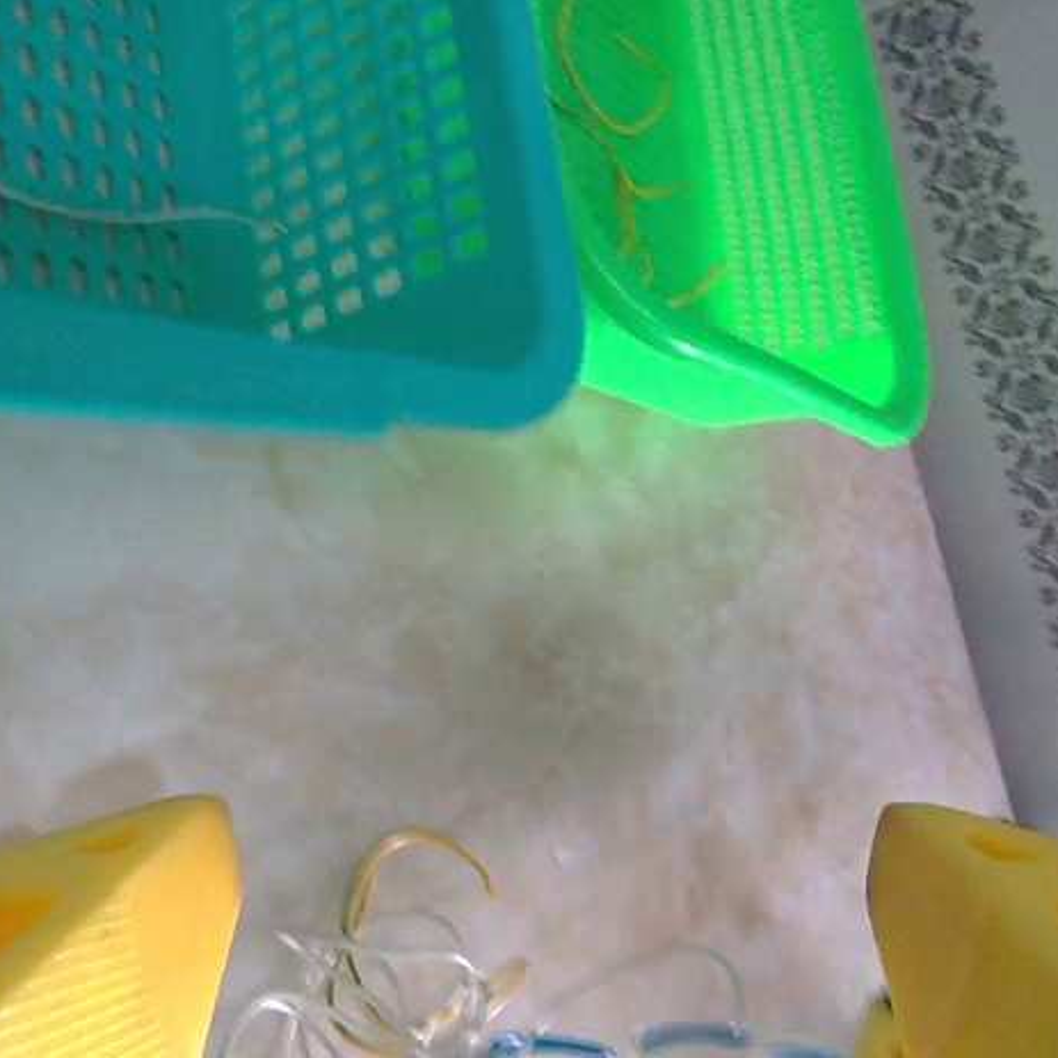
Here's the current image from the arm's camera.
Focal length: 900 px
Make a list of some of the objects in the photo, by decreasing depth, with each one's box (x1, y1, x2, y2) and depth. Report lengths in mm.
- white string: [535, 941, 747, 1035], 327 mm
- yellow string: [324, 829, 530, 1056], 284 mm
- white string: [224, 909, 491, 1058], 235 mm

